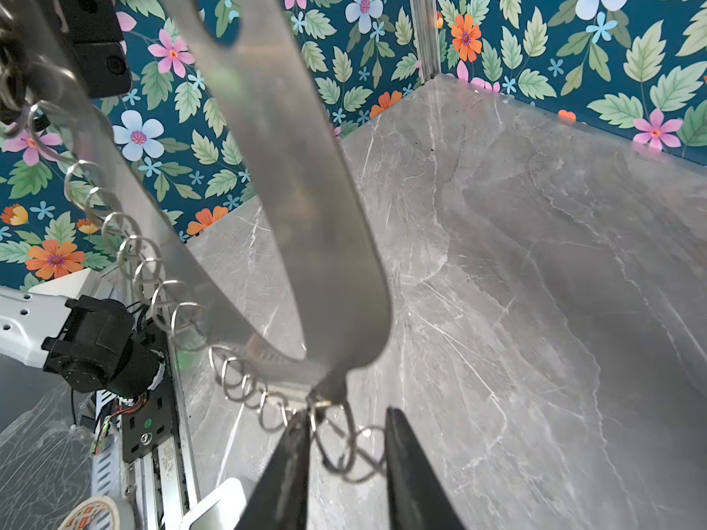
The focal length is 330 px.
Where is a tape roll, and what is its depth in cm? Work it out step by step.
Position in the image: (87, 512)
Edge pixels: (64, 519), (133, 519)
Span in pixels = 133 - 64 = 69 px
Real span: about 7.9 cm
Depth = focal length * real span / span in pixels = 330 * 7.9 / 69 = 37.8 cm
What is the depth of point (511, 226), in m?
0.458
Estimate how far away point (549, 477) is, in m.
0.290
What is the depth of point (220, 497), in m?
0.317
